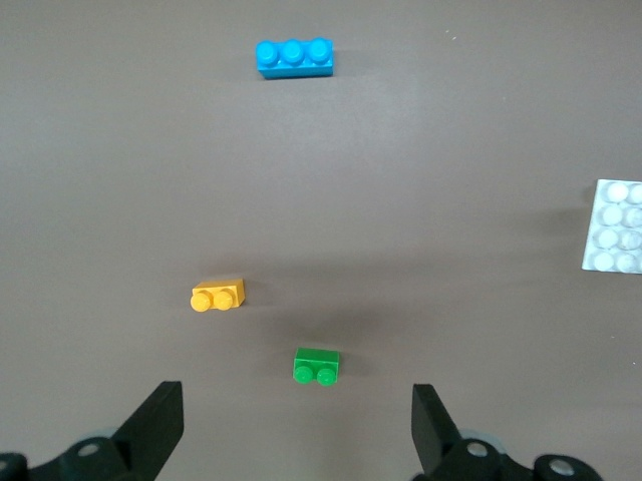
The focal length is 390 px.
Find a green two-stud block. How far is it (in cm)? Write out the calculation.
Location: (316, 366)
Endpoints: (293, 365), (338, 369)
Size in the image = sqrt((338 - 293)^2 + (369 - 365)^2) = 45 px
Real size ≈ 6.3 cm
Distance = focal length * real size / size in the image = 390 * 6.3 / 45 = 54.6 cm
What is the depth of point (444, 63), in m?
0.505
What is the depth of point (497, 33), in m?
0.497
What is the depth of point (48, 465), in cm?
10.4
